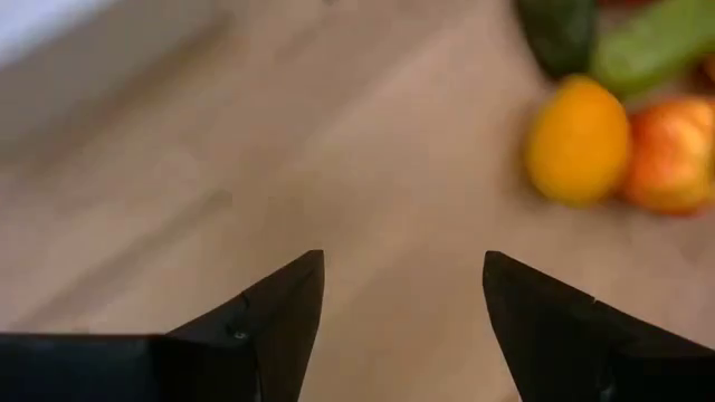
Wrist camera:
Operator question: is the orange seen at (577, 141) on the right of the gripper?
Yes.

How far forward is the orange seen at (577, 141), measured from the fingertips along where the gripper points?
13.8 cm from the fingertips.

